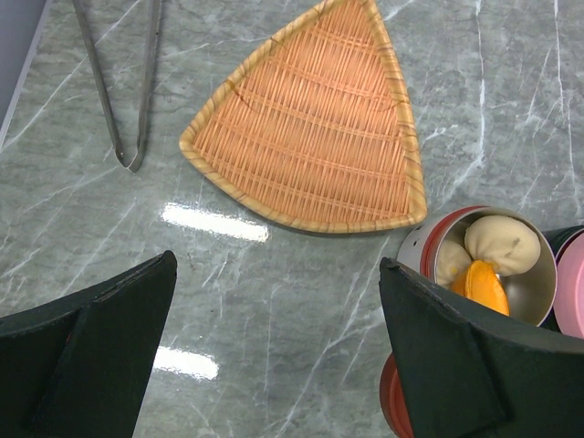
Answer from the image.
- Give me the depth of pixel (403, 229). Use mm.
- 365 millimetres
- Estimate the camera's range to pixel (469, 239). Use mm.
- 310 millimetres
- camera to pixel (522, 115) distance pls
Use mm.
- 400 millimetres
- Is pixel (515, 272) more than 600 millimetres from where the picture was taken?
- no
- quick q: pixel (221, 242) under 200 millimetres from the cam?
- no
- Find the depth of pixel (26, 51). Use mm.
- 355 millimetres
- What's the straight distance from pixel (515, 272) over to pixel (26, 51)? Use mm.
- 505 millimetres
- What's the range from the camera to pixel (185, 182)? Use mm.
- 347 millimetres
